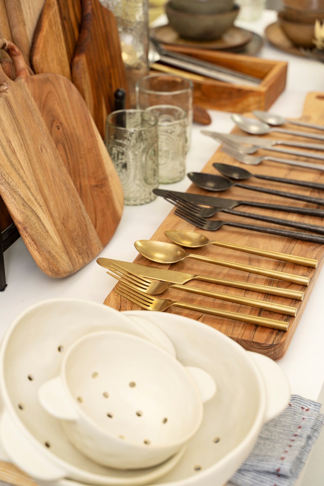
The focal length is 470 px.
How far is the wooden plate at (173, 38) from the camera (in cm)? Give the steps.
Opposite edges: (151, 37), (251, 39)
Actual span ≈ 26.8 cm
Span in pixels = √((251 - 151)² + (39 - 37)²) = 100 px
Depth = focal length × actual span / span in pixels = 470 × 26.8 / 100 = 126.0 cm
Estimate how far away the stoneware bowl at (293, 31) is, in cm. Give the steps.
Opposite edges: (279, 25), (314, 33)
Actual span ≈ 9.6 cm
Span in pixels = √((314 - 279)² + (33 - 25)²) = 36 px
Depth = focal length × actual span / span in pixels = 470 × 9.6 / 36 = 125.3 cm
